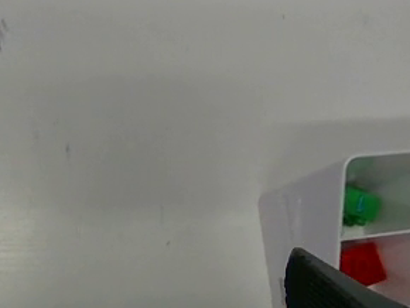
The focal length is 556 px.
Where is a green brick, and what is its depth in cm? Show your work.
Position in the image: (361, 205)
Edges: (361, 225), (363, 190)
Span in the image = √((363 − 361)² + (225 − 190)²) = 35 px
Real span ≈ 2.8 cm
Depth = focal length × real span / span in the image = 556 × 2.8 / 35 = 44.5 cm
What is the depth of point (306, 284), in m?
0.128
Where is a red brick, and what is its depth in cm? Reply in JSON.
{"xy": [363, 261], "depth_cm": 43.6}
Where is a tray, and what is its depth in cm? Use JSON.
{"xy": [296, 229], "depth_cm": 38.6}
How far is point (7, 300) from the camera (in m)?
0.398
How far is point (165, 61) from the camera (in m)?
0.453
